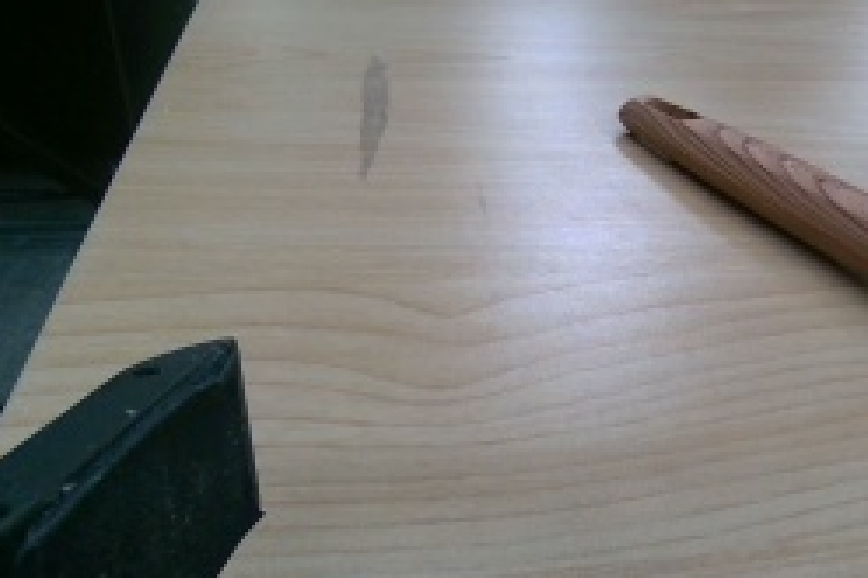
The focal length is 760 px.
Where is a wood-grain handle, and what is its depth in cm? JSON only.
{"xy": [803, 201], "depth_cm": 21.5}
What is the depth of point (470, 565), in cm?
13.8
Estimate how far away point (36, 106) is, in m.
1.22
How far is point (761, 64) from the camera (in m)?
0.33
